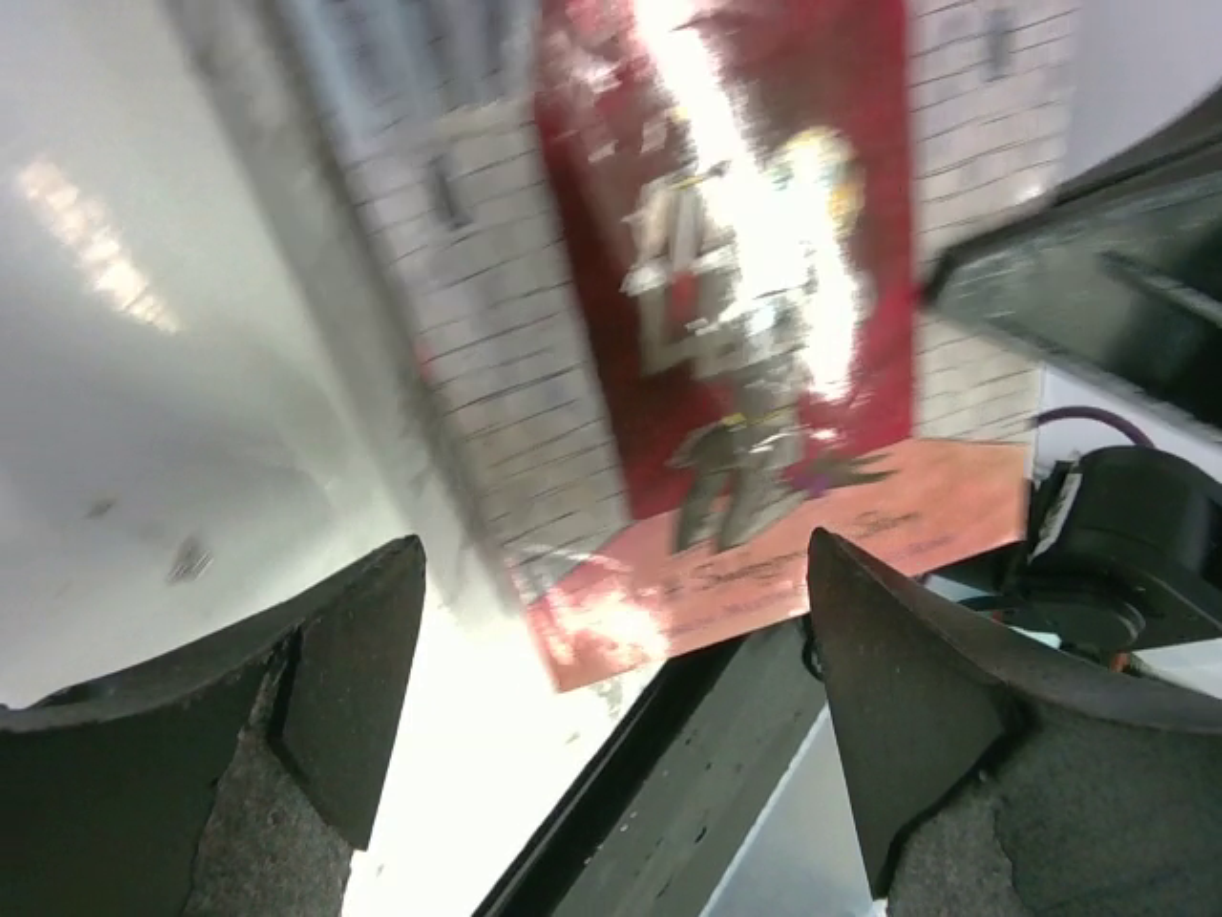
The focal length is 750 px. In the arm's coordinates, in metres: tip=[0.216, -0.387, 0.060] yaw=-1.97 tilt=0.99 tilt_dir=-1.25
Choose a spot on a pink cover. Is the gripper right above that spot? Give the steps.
Pink cover: pixel (745, 287)
Going straight down, the gripper lands at: (529, 525)
Error right in the picture ≈ 0.027 m
Error up in the picture ≈ 0.052 m
Picture right, in the arm's axes = (cos(yaw), sin(yaw)) = (cos(-1.97), sin(-1.97)) = (-0.389, -0.921)
Picture up, in the arm's axes = (-sin(yaw), cos(yaw)) = (0.921, -0.389)
Move = error right * picture right + error up * picture up = 0.027 * (-0.389, -0.921) + 0.052 * (0.921, -0.389) = (0.037, -0.045) m
New position = tip + move = (0.216, -0.387) + (0.037, -0.045) = (0.253, -0.432) m
Distance to move = sqrt(0.037^2 + (-0.045)^2) = 0.058 m
Lined up (within 0.02 m)? 0.058 >= 0.02, so no
